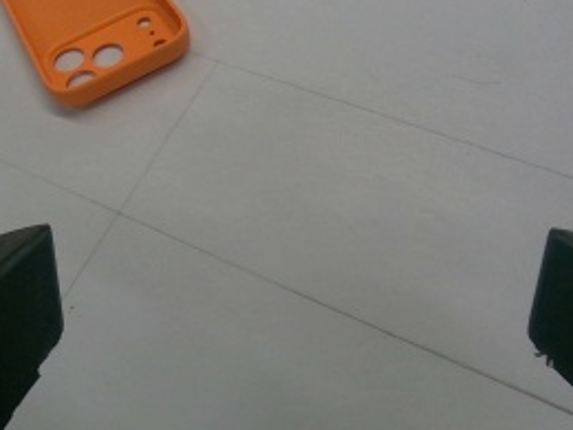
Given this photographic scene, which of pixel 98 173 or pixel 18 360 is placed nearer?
pixel 18 360

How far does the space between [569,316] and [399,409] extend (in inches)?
3.99

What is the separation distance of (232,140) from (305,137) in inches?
1.32

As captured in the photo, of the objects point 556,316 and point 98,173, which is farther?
point 98,173

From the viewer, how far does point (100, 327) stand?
0.18 metres

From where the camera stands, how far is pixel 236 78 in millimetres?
237

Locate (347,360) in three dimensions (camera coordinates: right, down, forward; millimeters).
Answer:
(22, 54, 180)

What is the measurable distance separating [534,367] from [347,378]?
6.7cm

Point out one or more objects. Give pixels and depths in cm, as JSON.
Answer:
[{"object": "case", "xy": [82, 7], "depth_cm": 25.6}]

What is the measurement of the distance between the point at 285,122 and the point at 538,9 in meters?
0.14

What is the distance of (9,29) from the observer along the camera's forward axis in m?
0.25

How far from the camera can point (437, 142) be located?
0.723ft

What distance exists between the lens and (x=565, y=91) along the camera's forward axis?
0.759 feet

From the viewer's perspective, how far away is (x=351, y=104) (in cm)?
22.9

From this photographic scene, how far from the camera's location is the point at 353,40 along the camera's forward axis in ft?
0.81

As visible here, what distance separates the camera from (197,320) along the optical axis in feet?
0.61

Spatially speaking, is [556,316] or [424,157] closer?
[556,316]

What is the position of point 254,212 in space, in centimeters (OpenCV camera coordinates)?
(-1.4, -0.1, 20.6)
